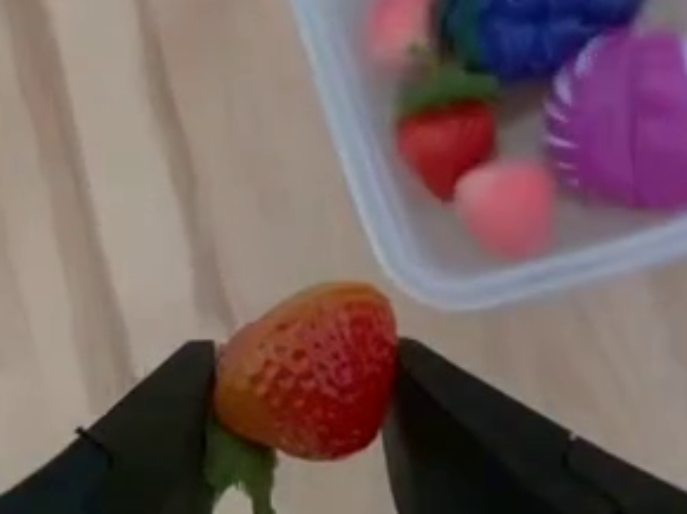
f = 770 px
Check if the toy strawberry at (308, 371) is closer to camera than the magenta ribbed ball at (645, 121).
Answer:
yes
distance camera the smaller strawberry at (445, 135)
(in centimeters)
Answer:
24.4 centimeters
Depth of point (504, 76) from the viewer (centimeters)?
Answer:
23.9 centimeters
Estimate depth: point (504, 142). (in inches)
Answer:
10.1 inches
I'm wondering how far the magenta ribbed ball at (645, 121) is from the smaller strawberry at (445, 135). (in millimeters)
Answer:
56 millimeters
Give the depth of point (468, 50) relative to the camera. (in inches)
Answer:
9.3 inches
